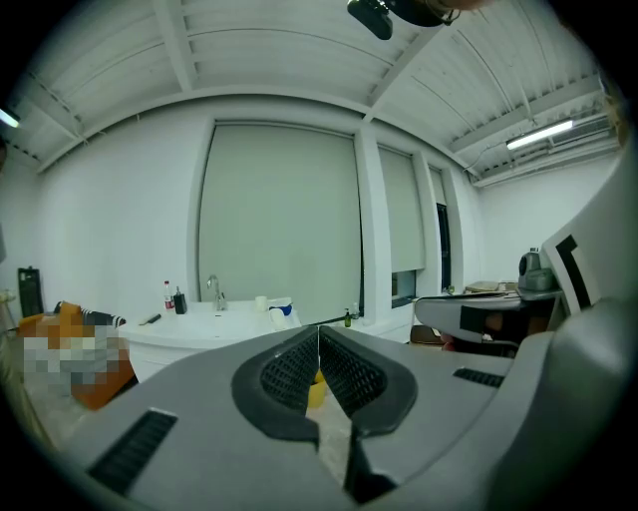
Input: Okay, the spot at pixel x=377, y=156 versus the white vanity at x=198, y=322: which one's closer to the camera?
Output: the white vanity at x=198, y=322
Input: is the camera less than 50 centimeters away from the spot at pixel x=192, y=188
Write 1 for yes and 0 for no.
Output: 0
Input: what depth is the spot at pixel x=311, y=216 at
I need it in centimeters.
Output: 150.8 centimeters
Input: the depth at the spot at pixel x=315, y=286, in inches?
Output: 59.6 inches
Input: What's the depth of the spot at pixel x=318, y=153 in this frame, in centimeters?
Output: 154.2 centimeters
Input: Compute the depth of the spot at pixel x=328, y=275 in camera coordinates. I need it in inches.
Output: 61.5 inches
